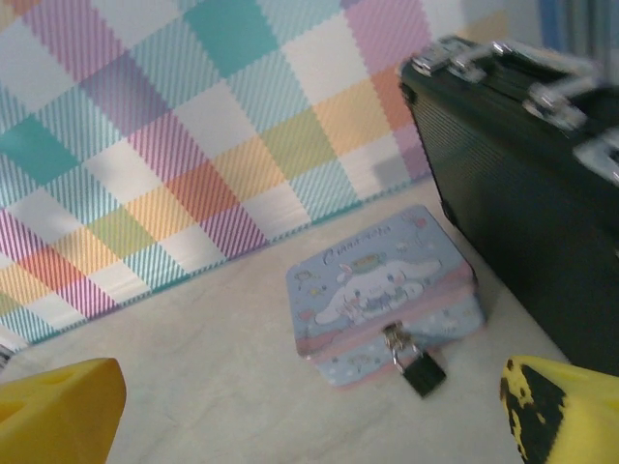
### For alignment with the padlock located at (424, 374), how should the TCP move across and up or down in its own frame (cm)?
right 10.4, down 19.1

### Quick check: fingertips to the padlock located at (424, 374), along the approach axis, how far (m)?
0.181

